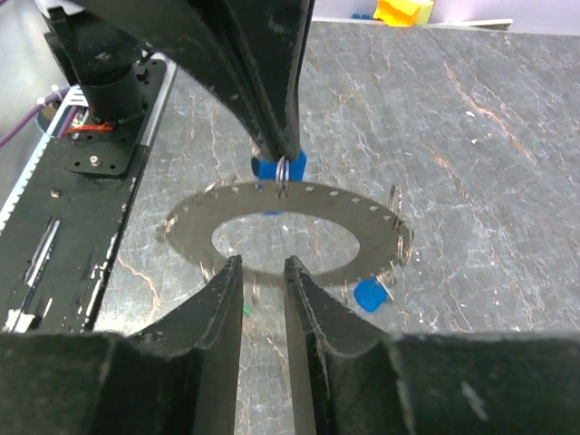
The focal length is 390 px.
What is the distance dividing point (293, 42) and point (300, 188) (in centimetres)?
8.3

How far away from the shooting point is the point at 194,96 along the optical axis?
49.4 centimetres

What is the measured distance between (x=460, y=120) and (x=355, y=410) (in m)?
0.51

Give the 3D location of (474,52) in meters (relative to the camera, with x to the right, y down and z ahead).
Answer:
(0.262, -0.236, 0.572)

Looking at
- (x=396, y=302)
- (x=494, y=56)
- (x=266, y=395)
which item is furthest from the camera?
(x=494, y=56)

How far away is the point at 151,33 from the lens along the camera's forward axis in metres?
0.09

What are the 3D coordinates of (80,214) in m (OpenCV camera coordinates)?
(-0.215, -0.003, 0.388)

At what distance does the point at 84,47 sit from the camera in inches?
13.62

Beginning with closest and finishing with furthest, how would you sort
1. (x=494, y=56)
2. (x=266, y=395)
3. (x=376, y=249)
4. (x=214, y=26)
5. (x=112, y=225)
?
(x=214, y=26)
(x=376, y=249)
(x=266, y=395)
(x=112, y=225)
(x=494, y=56)

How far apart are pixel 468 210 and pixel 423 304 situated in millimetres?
124

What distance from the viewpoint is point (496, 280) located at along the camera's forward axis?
37.8 centimetres

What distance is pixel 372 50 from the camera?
0.56 metres

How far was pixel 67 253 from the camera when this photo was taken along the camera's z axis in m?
0.36

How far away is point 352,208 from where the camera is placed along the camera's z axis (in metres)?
0.18

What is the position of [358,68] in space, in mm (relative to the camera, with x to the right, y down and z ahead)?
(92, -203, 539)

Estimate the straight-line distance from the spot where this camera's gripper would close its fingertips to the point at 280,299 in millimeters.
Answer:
213

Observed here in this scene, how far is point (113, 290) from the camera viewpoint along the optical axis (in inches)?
13.77

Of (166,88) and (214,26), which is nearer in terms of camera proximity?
(214,26)

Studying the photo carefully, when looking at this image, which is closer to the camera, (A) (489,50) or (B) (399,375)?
(B) (399,375)

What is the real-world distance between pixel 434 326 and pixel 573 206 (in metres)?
0.22

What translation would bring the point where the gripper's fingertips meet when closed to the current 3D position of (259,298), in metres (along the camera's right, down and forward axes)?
(-0.018, 0.056, 0.205)

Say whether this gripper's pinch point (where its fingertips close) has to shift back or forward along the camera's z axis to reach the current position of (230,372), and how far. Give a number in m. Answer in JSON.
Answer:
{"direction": "back", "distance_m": 0.052}

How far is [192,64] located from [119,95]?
36.7 cm

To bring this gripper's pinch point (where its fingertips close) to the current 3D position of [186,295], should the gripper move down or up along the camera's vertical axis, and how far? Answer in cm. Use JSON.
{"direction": "down", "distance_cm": 5.4}

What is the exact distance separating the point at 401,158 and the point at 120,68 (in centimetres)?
31.9

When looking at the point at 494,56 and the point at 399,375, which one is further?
the point at 494,56

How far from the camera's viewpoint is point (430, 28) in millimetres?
599
